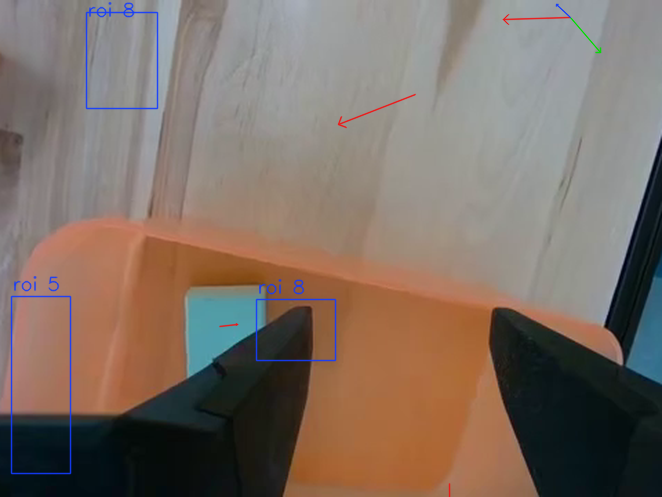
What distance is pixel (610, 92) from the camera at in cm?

Approximately 20.4 cm.

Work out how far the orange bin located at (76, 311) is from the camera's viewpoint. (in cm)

Approximately 18.4 cm.

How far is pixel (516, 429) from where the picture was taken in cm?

Approximately 9.1 cm.

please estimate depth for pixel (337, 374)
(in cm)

Approximately 20.7 cm.

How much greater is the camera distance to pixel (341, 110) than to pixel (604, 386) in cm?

Approximately 12.1 cm.

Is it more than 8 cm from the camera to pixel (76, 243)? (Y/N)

Y.

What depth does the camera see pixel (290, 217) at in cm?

Approximately 19.1 cm.

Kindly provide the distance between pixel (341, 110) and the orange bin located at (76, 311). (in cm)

Approximately 13.3 cm.

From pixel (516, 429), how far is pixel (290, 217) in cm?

Approximately 12.6 cm.

